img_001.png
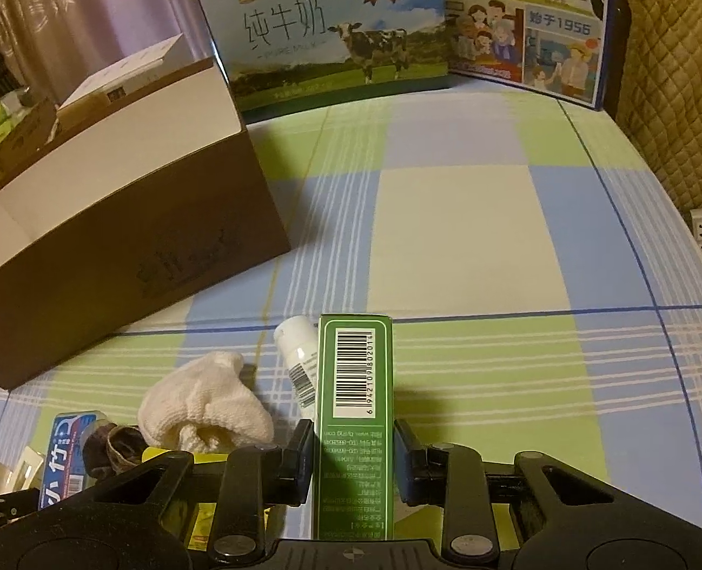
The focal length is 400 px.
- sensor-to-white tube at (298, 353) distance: 0.244 m
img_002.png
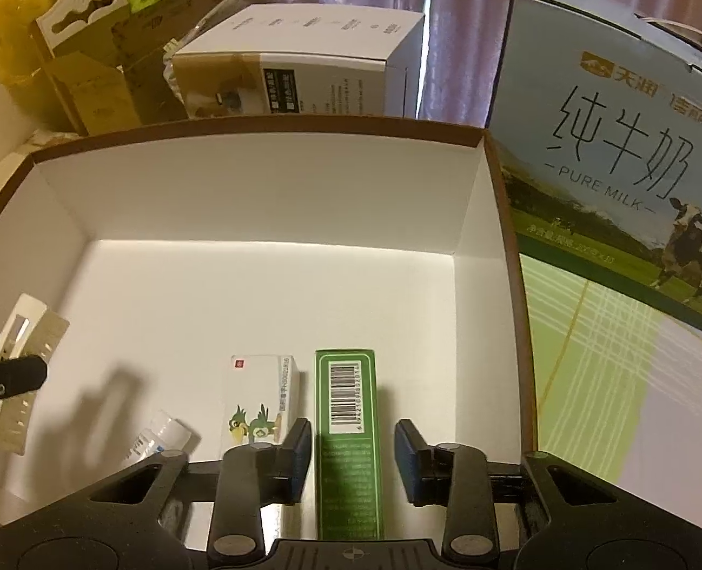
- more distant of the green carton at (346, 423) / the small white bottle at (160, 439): The small white bottle
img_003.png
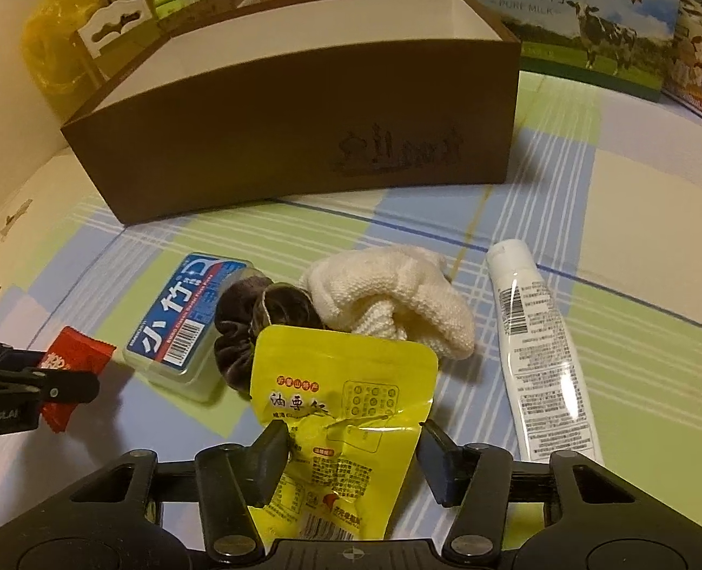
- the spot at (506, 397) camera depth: 0.189 m
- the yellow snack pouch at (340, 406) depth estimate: 0.138 m
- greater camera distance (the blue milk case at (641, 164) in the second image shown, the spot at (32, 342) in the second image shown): The blue milk case at (641, 164) in the second image shown
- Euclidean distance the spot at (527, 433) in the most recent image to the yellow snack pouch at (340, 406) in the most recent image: 0.097 m
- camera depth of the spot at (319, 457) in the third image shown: 0.136 m
